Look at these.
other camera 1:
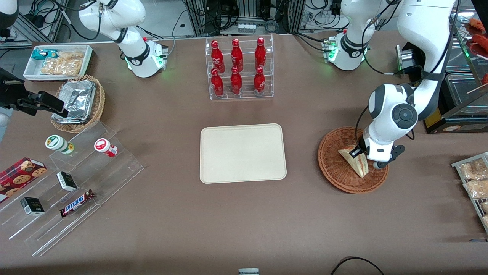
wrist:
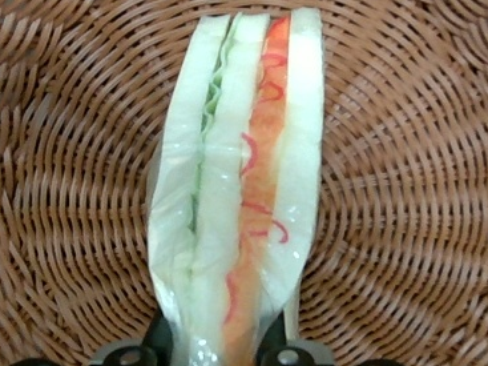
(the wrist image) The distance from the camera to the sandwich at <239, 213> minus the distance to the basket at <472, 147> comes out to -73 millimetres.
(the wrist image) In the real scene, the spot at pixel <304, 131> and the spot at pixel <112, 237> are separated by 122 millimetres, point to point.
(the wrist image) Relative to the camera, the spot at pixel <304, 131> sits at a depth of 152 millimetres.
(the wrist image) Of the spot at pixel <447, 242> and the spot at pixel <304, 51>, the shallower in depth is the spot at pixel <304, 51>.
